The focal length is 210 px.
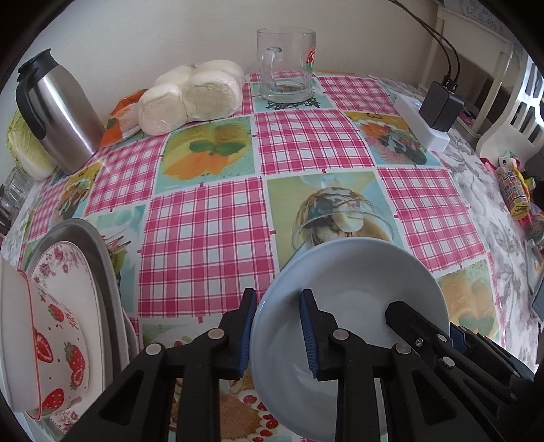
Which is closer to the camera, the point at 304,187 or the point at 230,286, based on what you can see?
the point at 230,286

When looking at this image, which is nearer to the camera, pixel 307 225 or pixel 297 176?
pixel 307 225

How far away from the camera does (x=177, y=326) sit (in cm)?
14.2

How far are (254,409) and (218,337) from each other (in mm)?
94

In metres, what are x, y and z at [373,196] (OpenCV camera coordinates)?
(0.096, -0.042, 0.186)

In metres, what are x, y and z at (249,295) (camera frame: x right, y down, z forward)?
(-0.014, 0.031, 0.111)

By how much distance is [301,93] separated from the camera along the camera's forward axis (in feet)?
0.84

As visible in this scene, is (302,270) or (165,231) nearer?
(302,270)

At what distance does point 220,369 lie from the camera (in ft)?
0.20

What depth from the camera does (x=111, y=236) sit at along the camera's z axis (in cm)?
17.7

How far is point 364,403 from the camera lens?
0.138ft

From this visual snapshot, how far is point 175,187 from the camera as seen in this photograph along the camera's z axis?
199mm

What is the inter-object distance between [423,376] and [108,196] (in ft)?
1.06

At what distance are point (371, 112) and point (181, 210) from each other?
30.3cm

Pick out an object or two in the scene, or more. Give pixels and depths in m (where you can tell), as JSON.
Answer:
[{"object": "floral plate", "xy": [68, 269]}, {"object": "steel thermos", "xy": [57, 112]}, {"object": "strawberry bowl", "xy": [44, 343]}, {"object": "pale blue bowl", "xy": [357, 292], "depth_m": 0.126}, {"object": "glass mug", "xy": [286, 65]}, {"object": "metal tray", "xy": [91, 238]}]

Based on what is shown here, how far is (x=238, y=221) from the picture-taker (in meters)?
0.18

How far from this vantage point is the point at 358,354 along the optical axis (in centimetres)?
6.3

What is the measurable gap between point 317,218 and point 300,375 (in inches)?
4.90
